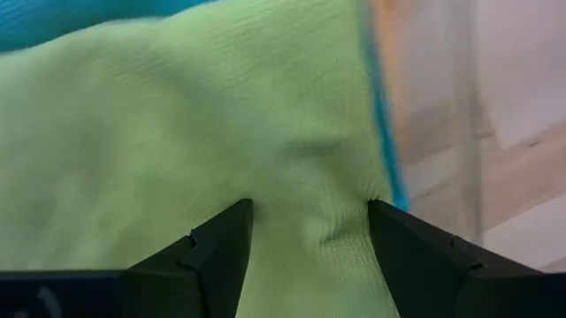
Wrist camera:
What's the vertical misalignment between the gripper heading and the lime green towel near column 177, row 132, seen in the wrist cam (cm)?
Up by 2.6 centimeters.
Does the lime green towel near column 177, row 132 appear on the right-hand side relative to the gripper? Return a boolean.
False
Let me know the depth of the lime green towel near column 177, row 132. Report lengths in cm.
11.8 centimeters.
